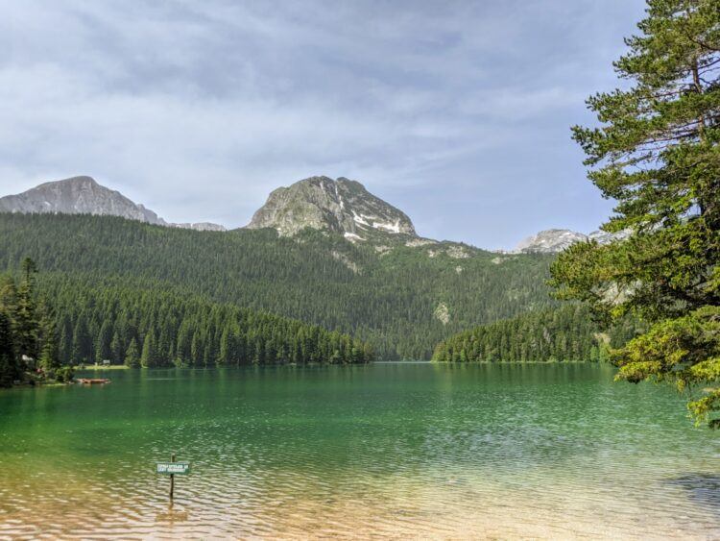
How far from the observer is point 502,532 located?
21.7 meters

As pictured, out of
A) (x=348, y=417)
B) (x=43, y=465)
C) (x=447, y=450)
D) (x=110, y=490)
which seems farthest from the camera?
(x=348, y=417)

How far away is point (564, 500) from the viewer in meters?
27.0

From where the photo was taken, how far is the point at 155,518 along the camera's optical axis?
23.9m

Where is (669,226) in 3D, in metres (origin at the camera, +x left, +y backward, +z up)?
(-11.25, -20.34, 1.60)

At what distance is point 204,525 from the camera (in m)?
22.9

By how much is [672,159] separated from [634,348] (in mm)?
7057

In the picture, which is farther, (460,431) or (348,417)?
(348,417)

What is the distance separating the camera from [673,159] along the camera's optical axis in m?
20.3

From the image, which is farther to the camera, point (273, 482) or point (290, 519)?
point (273, 482)

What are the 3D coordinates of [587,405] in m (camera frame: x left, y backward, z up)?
(-30.01, -74.00, -17.89)

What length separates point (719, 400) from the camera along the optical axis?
716 inches

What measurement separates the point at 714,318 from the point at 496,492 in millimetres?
14543

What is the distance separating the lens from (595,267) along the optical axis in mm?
20438

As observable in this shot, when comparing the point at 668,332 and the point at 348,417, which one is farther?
the point at 348,417

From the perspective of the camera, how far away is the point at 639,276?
778 inches

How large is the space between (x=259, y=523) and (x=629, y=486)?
19266 millimetres

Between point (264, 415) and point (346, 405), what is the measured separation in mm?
15224

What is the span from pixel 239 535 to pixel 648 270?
1790 cm

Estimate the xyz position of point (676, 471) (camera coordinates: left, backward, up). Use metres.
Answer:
(-18.42, -32.59, -11.68)

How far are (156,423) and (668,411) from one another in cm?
5656

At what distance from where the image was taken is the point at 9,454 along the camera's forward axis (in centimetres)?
3925

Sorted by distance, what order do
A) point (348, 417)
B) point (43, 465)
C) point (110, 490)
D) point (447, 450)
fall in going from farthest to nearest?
point (348, 417) → point (447, 450) → point (43, 465) → point (110, 490)
